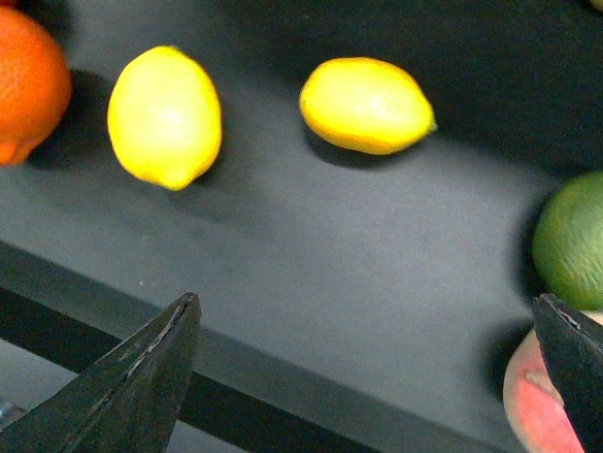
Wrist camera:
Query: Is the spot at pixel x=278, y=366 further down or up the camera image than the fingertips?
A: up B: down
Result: B: down
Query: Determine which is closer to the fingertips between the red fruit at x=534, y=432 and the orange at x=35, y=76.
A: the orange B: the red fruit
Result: B: the red fruit
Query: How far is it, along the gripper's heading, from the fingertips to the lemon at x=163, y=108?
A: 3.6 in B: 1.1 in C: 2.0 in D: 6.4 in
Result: D: 6.4 in
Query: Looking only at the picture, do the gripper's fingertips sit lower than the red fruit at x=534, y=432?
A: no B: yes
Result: A: no
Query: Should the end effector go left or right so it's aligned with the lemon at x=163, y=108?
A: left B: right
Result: A: left
